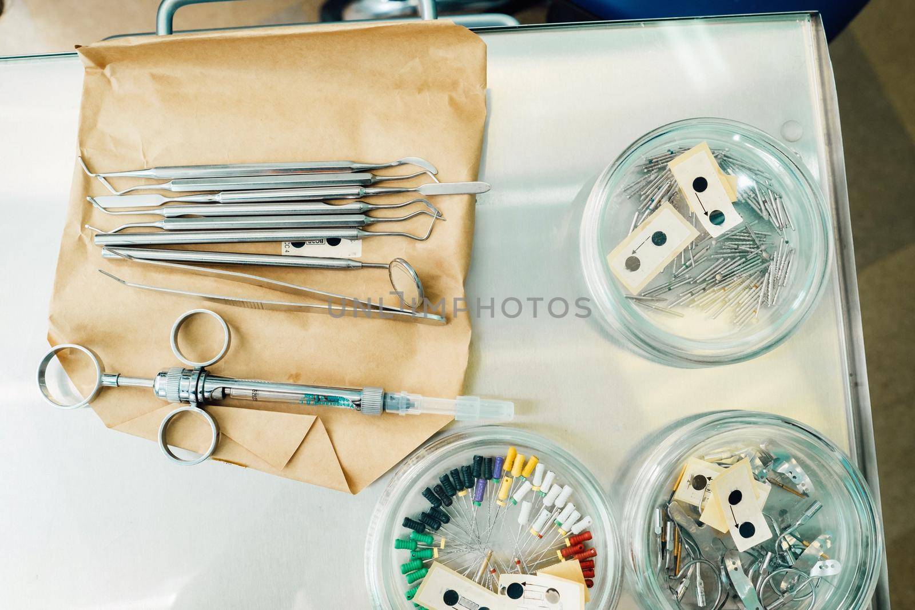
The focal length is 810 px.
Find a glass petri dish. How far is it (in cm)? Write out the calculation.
Position in the image: (705, 297)
Edges: (596, 303), (821, 193)
Span in pixels = √((821 - 596)² + (303 - 193)²) = 250 px
True span ≈ 10.8 cm
Depth = focal length · true span / span in pixels = 810 · 10.8 / 250 = 35.0 cm
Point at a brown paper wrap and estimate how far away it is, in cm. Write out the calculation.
Position in the image: (283, 124)
Edges: (261, 468), (297, 29)
Span in pixels = √((297 - 261)² + (468 - 29)²) = 440 px
True span ≈ 19.1 cm
Depth = focal length · true span / span in pixels = 810 · 19.1 / 440 = 35.2 cm
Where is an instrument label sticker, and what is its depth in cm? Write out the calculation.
Position in the image: (741, 506)
Edges: (730, 467), (753, 546)
Span in pixels = √((753 - 730)² + (546 - 467)²) = 82 px
True span ≈ 3.4 cm
Depth = focal length · true span / span in pixels = 810 · 3.4 / 82 = 33.6 cm
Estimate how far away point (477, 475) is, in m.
0.343
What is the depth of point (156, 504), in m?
0.344
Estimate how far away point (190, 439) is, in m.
0.345
